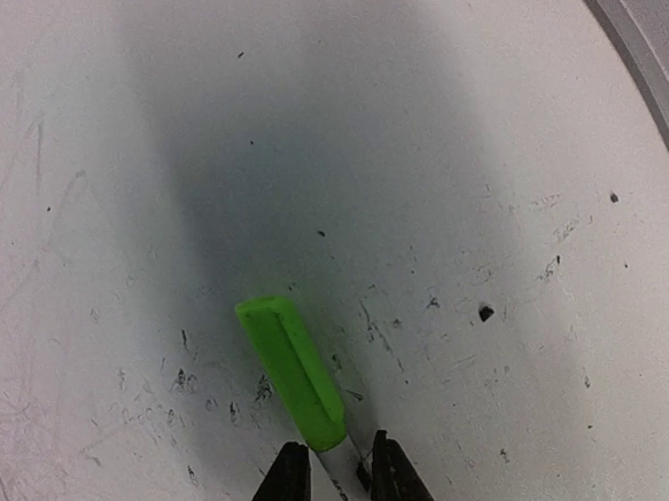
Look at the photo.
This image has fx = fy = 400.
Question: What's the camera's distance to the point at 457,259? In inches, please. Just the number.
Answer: 3.7

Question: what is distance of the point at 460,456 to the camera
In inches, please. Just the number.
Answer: 3.7

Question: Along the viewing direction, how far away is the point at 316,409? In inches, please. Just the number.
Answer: 3.7

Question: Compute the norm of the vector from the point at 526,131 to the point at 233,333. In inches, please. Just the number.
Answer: 3.7

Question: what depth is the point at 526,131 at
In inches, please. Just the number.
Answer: 3.5

